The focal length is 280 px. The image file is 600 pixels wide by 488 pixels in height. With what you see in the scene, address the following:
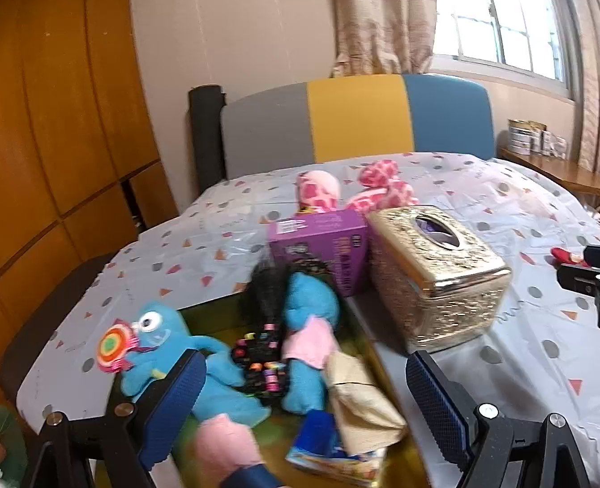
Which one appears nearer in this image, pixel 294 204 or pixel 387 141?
pixel 294 204

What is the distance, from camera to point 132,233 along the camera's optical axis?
112.2cm

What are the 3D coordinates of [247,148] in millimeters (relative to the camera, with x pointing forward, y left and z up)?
(1054, 210, 389)

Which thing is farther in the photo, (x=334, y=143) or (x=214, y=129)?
(x=214, y=129)

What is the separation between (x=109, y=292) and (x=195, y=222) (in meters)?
0.285

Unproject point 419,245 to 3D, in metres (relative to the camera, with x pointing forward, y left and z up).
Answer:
(0.257, -0.119, 0.001)

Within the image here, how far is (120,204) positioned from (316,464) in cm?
127.1

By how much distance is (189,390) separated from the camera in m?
0.085

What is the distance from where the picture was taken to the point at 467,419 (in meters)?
0.056

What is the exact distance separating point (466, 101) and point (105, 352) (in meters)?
1.260

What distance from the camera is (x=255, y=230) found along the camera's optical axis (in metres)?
0.585

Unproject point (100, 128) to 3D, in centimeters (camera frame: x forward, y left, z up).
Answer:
(89.5, 87.1, 53.8)

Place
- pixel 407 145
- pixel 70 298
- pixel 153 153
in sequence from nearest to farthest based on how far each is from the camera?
pixel 70 298 → pixel 407 145 → pixel 153 153

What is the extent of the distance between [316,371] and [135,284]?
1.479 ft

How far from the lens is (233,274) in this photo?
0.456 m

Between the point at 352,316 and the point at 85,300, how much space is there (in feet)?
2.001

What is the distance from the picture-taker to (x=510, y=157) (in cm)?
97.5

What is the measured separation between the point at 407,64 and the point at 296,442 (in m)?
1.281

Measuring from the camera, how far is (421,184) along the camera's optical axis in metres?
0.676

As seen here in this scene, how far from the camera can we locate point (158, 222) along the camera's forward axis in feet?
4.307

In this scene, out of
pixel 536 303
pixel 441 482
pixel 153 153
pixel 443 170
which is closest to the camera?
pixel 441 482

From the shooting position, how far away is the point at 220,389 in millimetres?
215

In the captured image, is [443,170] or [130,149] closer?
[443,170]
